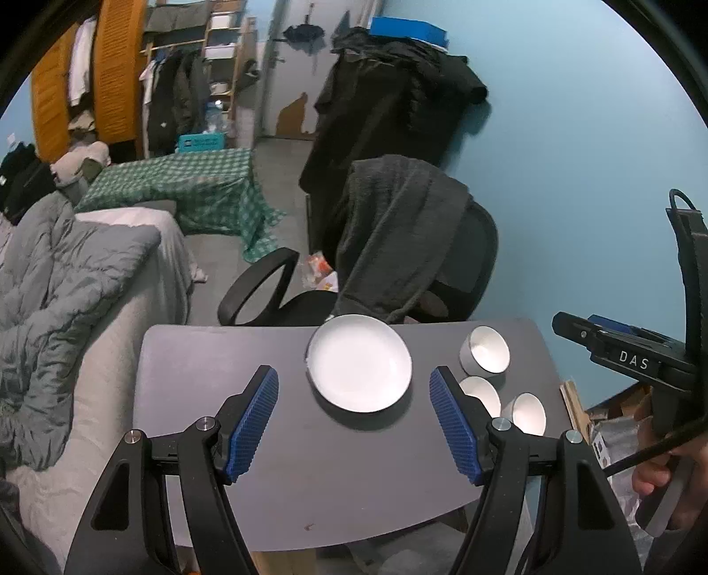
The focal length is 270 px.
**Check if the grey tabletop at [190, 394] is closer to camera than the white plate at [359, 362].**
yes

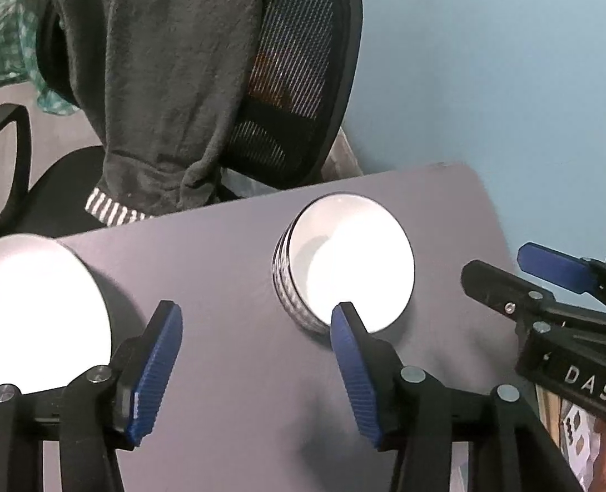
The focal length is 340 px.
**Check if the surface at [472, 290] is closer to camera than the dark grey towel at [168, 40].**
yes

